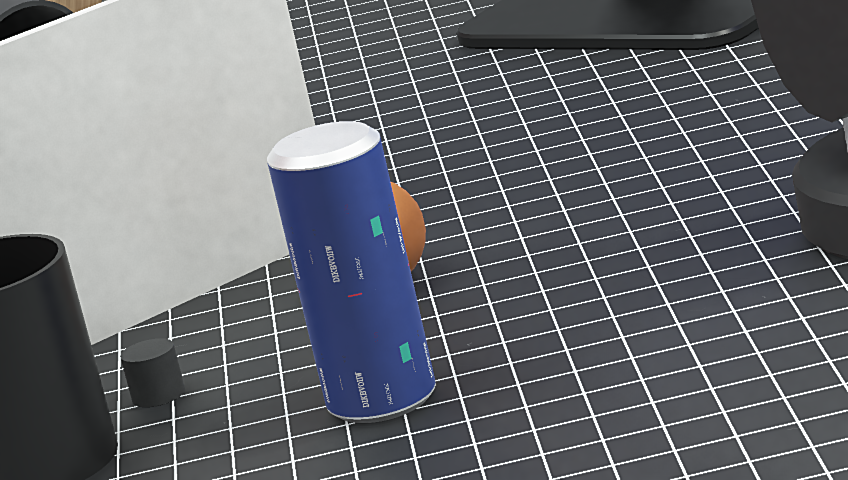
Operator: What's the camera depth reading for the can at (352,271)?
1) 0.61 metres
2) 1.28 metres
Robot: 2
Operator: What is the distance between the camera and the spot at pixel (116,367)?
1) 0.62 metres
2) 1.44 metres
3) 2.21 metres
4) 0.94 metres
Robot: 2
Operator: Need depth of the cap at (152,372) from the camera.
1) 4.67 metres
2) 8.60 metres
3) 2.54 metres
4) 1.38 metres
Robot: 4
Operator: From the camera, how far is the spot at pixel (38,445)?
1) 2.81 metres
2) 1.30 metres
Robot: 2
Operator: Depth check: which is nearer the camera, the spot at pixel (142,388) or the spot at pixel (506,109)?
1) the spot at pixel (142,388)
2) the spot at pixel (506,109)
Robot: 1
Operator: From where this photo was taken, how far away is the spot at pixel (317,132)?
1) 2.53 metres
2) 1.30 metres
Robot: 2
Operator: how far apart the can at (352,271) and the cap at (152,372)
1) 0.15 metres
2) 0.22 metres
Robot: 1
